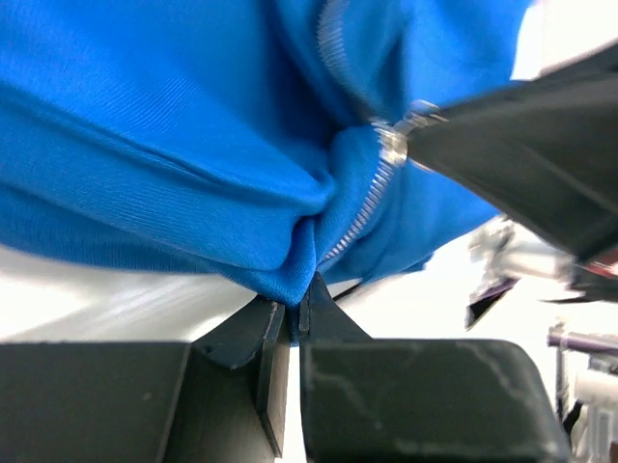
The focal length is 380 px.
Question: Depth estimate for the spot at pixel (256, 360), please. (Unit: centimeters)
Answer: About 7.2 centimeters.

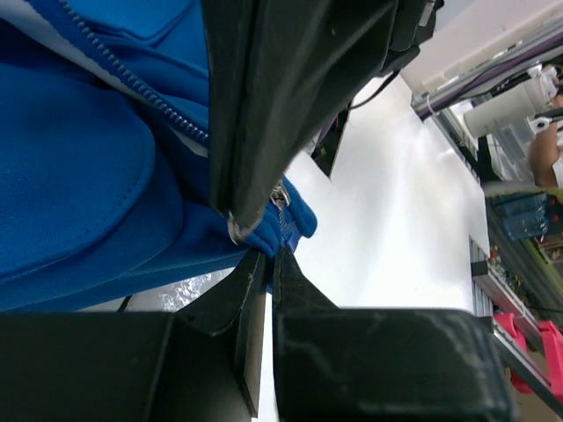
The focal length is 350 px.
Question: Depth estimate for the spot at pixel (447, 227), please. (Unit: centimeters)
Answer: About 61.9 centimeters.

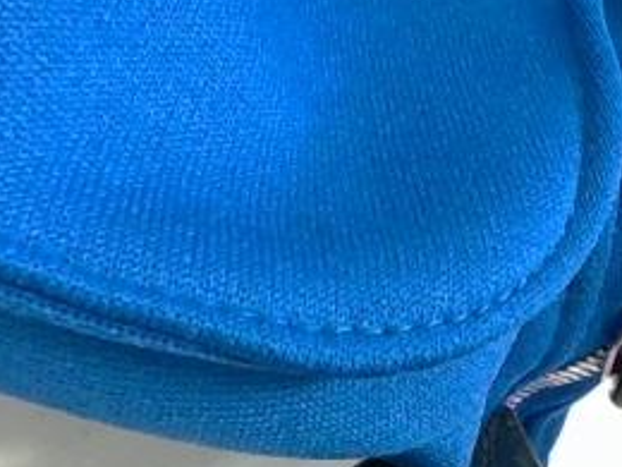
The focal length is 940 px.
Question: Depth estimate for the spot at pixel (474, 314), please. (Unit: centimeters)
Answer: About 8.8 centimeters.

